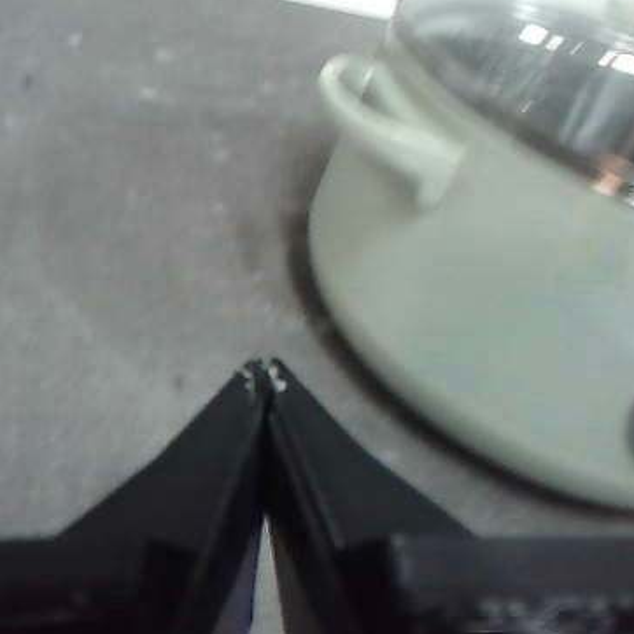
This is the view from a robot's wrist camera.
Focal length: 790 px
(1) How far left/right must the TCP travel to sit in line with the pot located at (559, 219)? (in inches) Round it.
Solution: 4 in right
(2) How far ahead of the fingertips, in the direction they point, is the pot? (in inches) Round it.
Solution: about 5 in
